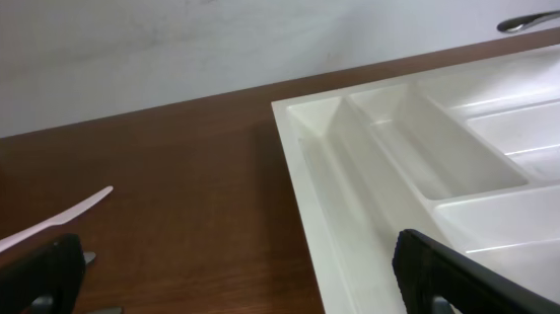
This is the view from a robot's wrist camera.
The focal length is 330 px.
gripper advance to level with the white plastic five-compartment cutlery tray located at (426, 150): 24.8 cm.
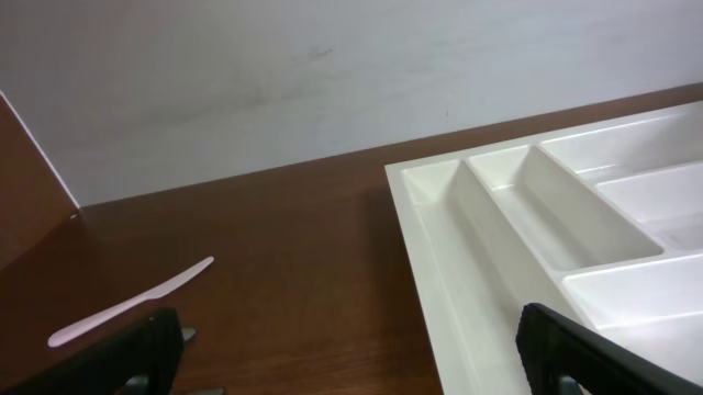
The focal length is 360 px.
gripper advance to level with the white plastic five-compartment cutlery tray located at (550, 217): 25.0 cm.
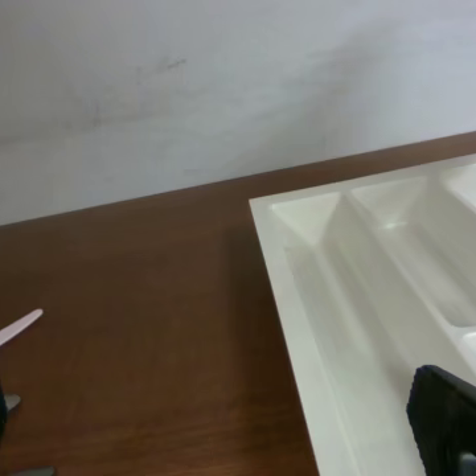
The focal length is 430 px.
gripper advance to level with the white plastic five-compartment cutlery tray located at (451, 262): 24.8 cm.
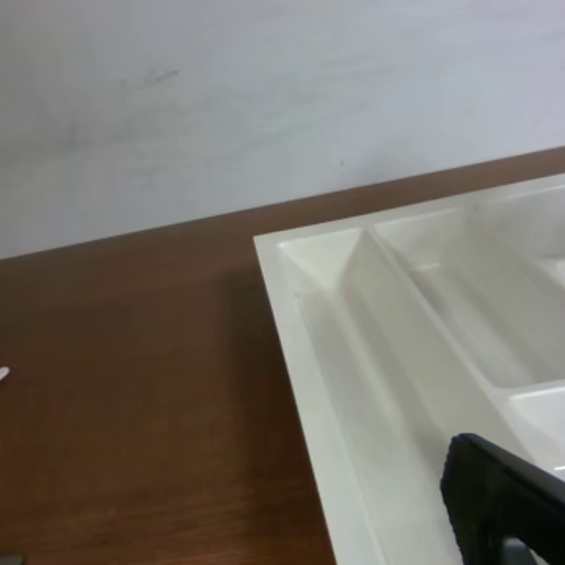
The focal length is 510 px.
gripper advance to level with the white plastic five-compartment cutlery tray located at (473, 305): 26.2 cm.
